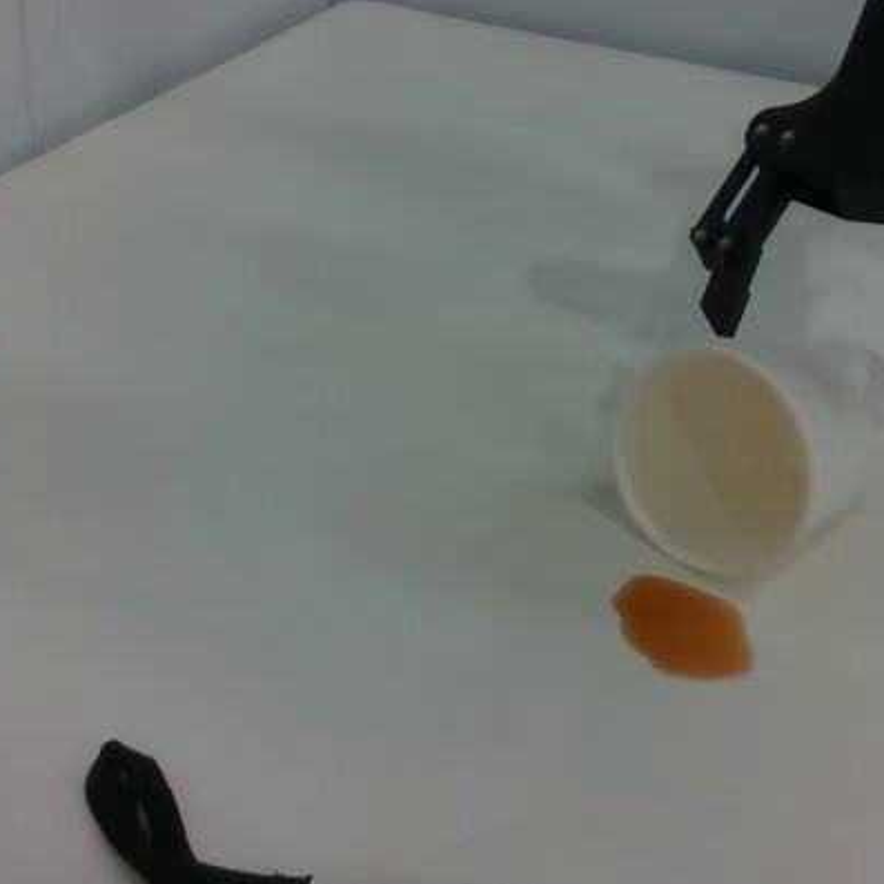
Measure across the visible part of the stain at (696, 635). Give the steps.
True size ≈ 4.2 cm
Opposite edges: (613, 607), (752, 654)
Apparent size = √((752 − 613)² + (654 − 607)²) = 147 px
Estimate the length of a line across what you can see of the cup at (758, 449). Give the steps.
True size ≈ 7.2 cm
Opposite edges: (755, 348), (763, 580)
Apparent size = √((763 − 755)² + (580 − 348)²) = 232 px
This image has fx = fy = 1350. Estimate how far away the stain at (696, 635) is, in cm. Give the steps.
Depth = focal length × true size / apparent size = 1350 × 4.2 / 147 = 38.6 cm
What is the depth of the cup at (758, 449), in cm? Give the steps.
Depth = focal length × true size / apparent size = 1350 × 7.2 / 232 = 41.9 cm
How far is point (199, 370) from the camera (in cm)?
49.3
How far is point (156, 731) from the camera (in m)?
0.341
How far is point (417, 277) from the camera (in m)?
0.581
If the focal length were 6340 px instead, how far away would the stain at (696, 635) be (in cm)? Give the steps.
Depth = focal length × true size / apparent size = 6340 × 4.2 / 147 = 181.1 cm
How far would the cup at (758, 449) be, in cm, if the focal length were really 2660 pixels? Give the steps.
Depth = focal length × true size / apparent size = 2660 × 7.2 / 232 = 82.6 cm
